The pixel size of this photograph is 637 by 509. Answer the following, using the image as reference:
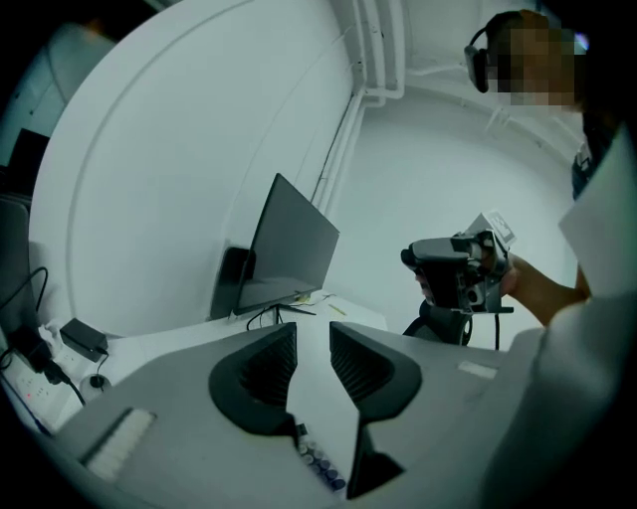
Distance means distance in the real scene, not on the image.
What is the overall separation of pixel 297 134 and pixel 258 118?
0.266 meters

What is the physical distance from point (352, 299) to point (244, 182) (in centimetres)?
112.9

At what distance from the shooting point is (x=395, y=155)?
47.29 inches

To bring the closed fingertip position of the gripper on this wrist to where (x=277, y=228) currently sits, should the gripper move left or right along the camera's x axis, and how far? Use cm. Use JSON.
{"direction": "left", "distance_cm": 11.3}

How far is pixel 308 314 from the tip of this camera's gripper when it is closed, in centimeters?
66.7

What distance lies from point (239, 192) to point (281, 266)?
0.313 metres

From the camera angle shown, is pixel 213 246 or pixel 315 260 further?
pixel 315 260

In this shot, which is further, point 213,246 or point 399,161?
point 399,161

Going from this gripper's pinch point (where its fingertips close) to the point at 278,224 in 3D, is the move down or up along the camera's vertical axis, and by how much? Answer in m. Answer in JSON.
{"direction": "up", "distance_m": 0.130}

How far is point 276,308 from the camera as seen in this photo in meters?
0.618

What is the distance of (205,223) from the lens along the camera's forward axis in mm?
404

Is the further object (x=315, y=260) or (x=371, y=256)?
(x=371, y=256)

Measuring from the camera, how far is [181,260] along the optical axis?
35.8cm

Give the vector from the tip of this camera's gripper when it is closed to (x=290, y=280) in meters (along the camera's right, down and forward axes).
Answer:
(-0.105, 0.048, 0.424)

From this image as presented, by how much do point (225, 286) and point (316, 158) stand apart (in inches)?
35.31

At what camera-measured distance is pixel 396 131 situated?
47.91 inches

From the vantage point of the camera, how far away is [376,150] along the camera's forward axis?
125.9cm

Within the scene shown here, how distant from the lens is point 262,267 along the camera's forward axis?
0.380m

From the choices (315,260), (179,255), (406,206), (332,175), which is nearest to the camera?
(179,255)

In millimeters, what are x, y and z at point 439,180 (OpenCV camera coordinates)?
(1115, -663, 1066)

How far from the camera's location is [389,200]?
119.0 centimetres

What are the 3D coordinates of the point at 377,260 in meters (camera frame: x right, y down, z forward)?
(0.499, 0.065, 1.182)

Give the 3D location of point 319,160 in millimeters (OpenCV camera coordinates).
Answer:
(21, -633, 931)

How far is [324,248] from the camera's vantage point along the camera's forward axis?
74.4 cm

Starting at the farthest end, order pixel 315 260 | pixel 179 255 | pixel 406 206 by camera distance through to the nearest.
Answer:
pixel 406 206
pixel 315 260
pixel 179 255

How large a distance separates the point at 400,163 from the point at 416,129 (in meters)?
0.551

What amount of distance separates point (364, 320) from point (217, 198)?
986 millimetres
